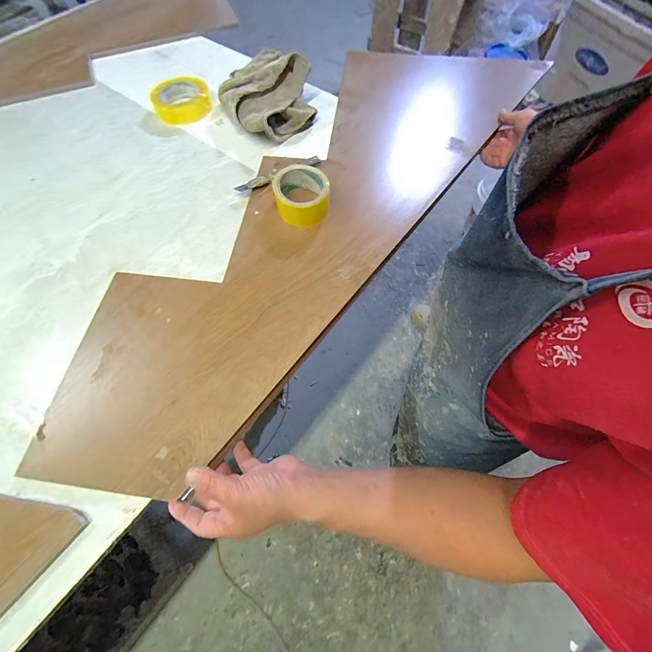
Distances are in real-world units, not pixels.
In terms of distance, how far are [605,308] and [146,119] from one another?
2.852 feet

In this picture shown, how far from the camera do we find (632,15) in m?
1.53

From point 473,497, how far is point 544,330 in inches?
7.14

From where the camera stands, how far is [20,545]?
0.33 metres

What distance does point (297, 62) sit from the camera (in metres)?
0.61

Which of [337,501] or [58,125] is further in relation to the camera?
[58,125]

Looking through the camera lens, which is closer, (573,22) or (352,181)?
(352,181)

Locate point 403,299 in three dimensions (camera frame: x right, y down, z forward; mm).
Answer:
(382, -132, 1515)

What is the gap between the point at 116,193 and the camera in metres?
0.57

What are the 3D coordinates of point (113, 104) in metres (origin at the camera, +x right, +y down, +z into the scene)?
(-0.486, -0.507, 0.700)

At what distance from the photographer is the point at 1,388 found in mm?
414

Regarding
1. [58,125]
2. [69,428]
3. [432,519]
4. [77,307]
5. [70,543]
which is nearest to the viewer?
[432,519]

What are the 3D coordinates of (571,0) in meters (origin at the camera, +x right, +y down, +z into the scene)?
(1.340, -1.777, 1.669)

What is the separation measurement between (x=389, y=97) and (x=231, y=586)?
1.49 meters

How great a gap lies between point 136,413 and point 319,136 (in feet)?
2.05

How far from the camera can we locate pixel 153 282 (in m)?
0.47

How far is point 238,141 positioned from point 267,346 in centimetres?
46.5

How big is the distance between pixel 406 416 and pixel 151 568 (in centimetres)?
95.5

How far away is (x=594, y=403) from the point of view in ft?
0.59

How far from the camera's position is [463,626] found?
0.96 meters

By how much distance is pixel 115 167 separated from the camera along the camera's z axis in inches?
23.64

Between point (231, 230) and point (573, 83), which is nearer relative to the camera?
point (231, 230)

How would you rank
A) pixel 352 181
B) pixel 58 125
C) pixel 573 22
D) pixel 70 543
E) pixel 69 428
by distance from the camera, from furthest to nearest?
pixel 573 22 → pixel 58 125 → pixel 352 181 → pixel 69 428 → pixel 70 543
